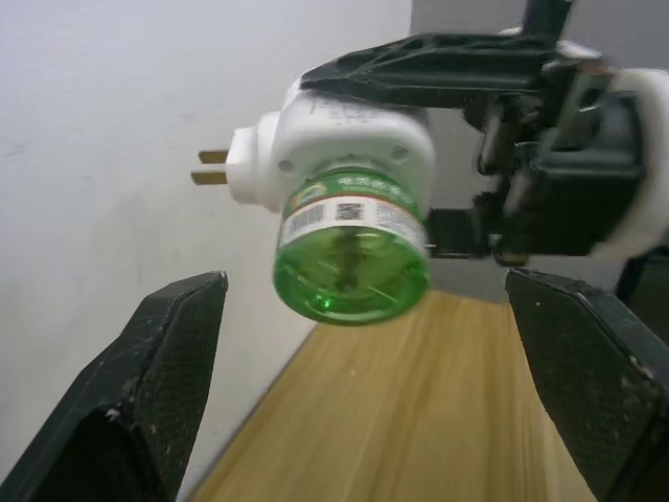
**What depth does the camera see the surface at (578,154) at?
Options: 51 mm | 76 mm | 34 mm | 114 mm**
114 mm

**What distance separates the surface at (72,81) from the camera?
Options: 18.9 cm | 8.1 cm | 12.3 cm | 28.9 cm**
18.9 cm

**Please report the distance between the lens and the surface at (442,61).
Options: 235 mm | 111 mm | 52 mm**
111 mm

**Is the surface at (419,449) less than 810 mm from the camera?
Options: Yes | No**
Yes

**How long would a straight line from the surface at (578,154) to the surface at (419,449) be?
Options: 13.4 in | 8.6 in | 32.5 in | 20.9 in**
13.4 in

